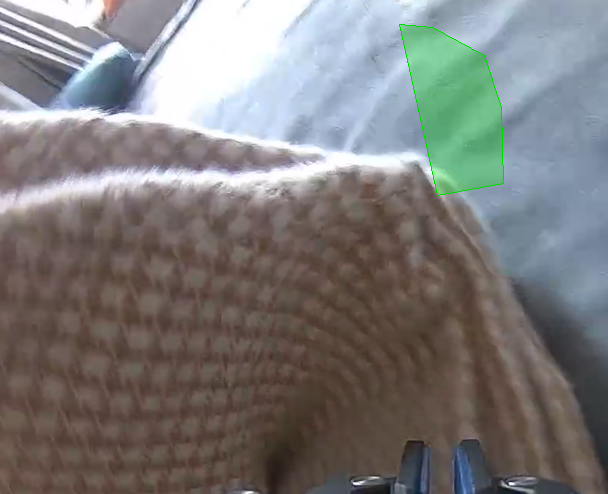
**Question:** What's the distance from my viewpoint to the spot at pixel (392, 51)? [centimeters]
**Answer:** 45.2 centimetres

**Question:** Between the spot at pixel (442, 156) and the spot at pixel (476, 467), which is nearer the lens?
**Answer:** the spot at pixel (476, 467)

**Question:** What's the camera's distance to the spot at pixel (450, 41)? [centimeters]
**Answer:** 39.3 centimetres

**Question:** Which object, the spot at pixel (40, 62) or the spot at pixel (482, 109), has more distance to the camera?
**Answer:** the spot at pixel (40, 62)

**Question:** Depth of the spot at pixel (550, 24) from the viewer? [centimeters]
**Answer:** 31.7 centimetres

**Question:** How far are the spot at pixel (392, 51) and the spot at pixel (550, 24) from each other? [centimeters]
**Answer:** 15.7 centimetres

